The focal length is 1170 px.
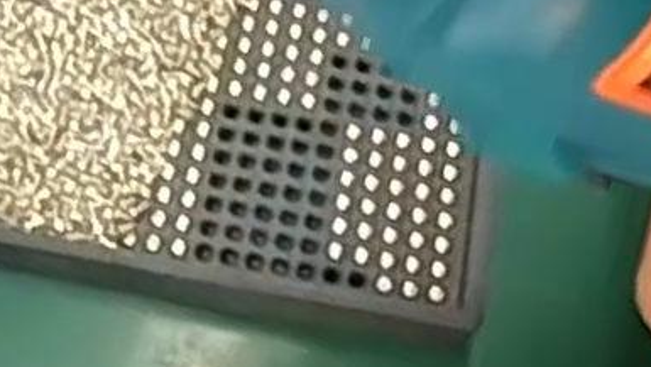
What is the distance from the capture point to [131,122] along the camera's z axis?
273mm

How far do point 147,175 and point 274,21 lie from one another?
0.167 ft

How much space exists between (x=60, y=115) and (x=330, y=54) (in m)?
0.07

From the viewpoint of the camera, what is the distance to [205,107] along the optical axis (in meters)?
0.28

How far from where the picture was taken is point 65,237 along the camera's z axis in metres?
0.26

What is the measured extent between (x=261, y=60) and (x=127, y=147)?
0.04 meters

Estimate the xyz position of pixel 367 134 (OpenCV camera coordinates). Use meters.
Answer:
(0.010, -0.012, 0.282)

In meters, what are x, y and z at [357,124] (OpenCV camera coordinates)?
(0.008, -0.014, 0.284)

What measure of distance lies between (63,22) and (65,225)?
0.161 ft

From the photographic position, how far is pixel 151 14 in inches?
11.04

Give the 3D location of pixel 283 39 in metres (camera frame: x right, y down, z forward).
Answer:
(-0.010, -0.035, 0.288)

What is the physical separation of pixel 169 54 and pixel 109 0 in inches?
0.78

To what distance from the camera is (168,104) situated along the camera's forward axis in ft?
0.91

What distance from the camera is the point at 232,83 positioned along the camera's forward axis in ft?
0.93

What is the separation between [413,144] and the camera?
0.28 meters

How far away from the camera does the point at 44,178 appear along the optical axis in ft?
0.86

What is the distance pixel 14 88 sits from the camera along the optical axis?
26.8cm
